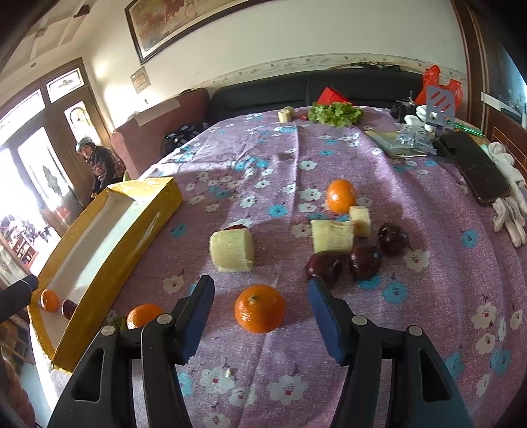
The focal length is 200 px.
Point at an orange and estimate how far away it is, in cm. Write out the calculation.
Pixel: (260, 307)
Opposite edges: (234, 308), (285, 308)
Apparent size = 285 - 234 = 51 px
True size ≈ 3.4 cm
Depth = focal length * true size / apparent size = 200 * 3.4 / 51 = 13.3 cm
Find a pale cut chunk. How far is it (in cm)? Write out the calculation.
Pixel: (231, 247)
Opposite edges: (210, 253), (253, 249)
Apparent size = sqrt((253 - 210)^2 + (253 - 249)^2) = 43 px
True size ≈ 3.7 cm
Depth = focal length * true size / apparent size = 200 * 3.7 / 43 = 17.2 cm
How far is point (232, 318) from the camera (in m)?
0.15
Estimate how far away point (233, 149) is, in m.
0.41
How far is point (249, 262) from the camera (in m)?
0.17
